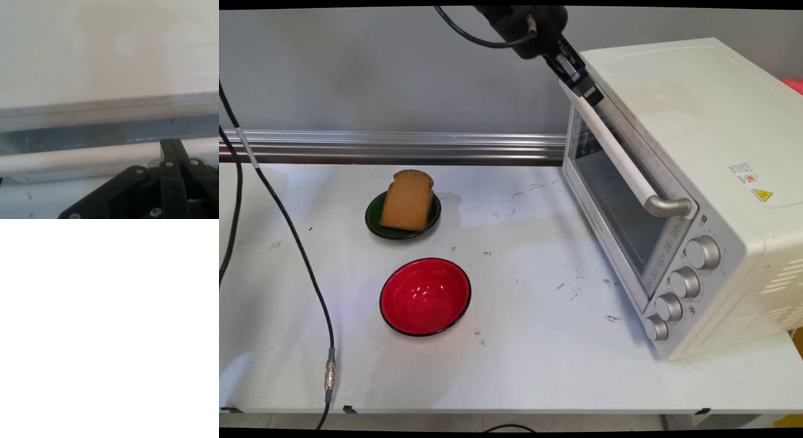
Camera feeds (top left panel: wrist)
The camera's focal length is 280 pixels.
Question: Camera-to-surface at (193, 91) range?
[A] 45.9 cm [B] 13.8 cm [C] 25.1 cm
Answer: C

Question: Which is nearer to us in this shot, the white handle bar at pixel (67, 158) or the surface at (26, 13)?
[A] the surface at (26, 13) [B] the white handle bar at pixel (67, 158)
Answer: B

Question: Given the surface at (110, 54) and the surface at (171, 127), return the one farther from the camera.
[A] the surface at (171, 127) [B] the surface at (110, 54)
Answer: A

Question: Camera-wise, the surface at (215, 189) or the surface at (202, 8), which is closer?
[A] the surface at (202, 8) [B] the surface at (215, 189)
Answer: B

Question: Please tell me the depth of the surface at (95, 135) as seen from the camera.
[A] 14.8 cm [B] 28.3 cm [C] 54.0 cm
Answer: C

